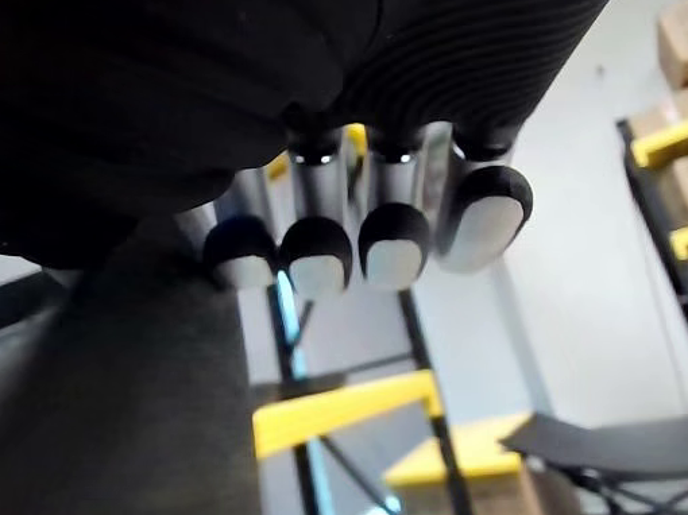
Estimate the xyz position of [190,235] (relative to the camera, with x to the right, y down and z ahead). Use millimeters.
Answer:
(-40, -6, 106)

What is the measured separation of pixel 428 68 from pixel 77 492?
98 millimetres

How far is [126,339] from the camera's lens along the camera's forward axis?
88 mm

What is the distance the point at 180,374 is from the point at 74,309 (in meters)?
0.026

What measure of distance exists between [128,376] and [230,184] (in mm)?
46

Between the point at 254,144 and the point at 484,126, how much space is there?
48 mm

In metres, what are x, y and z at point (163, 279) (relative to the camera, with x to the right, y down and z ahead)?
(-0.046, 0.006, 0.101)

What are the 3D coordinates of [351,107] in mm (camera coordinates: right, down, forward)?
(1, -32, 89)

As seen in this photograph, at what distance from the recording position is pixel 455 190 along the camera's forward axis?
0.105m

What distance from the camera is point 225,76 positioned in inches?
2.22

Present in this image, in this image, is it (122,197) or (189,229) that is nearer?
(122,197)

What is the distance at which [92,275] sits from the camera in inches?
3.27

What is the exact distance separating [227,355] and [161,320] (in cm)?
1.9

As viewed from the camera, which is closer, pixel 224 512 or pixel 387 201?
pixel 224 512

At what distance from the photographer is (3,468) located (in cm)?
6.4

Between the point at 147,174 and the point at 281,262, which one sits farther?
the point at 281,262

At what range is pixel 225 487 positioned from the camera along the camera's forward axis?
0.282 feet

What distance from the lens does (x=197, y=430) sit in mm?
88

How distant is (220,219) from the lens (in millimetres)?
109

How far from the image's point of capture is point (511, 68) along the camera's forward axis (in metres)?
0.071
